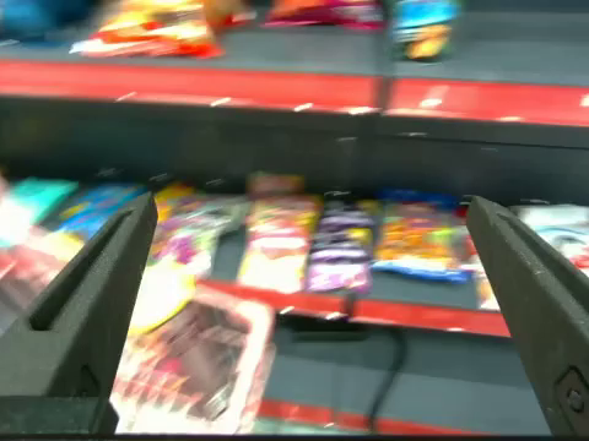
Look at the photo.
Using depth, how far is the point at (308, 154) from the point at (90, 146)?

The actual distance between the point at (308, 154) and the point at (90, 146) is close to 21in.

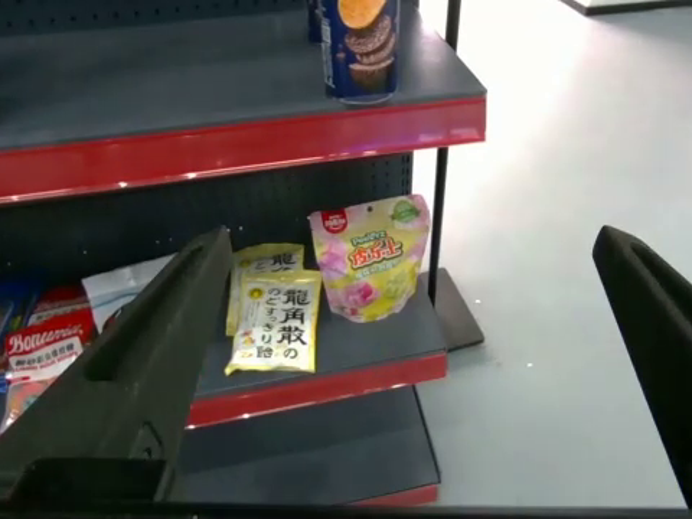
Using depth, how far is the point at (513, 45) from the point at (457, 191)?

The actual distance between the point at (513, 45) and the point at (457, 191) is close to 54in.

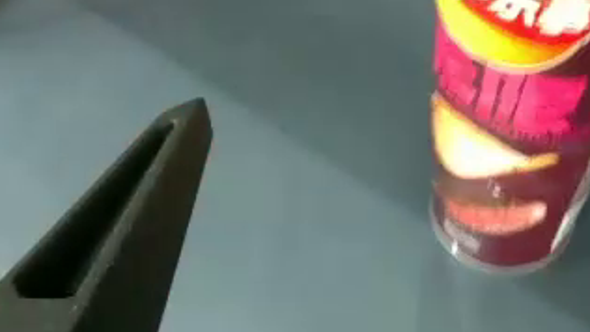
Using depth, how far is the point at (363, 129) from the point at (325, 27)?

The actual distance between the point at (363, 129) and the point at (325, 27) is close to 3in.

